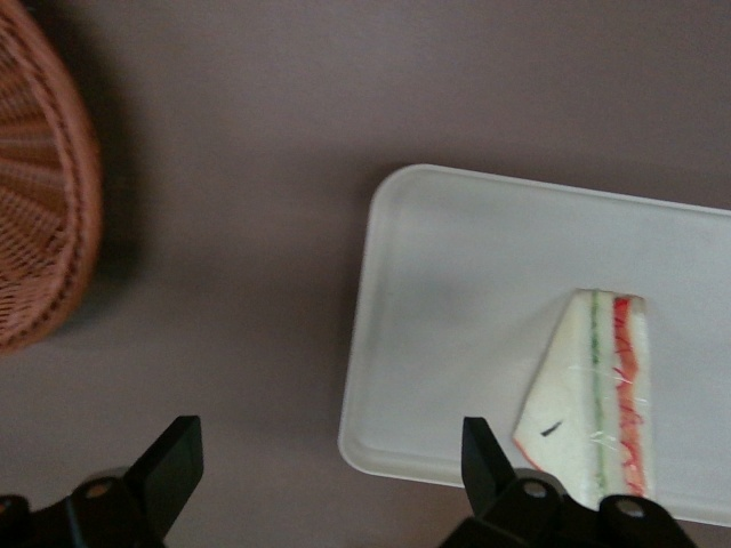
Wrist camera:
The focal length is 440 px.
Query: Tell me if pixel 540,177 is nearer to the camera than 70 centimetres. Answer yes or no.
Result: Yes.
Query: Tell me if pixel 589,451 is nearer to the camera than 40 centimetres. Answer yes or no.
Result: Yes.
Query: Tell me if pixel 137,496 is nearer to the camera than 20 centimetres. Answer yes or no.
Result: Yes.
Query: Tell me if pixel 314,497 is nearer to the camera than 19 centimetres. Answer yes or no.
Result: No.
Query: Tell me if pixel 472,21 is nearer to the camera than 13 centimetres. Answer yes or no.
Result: No.
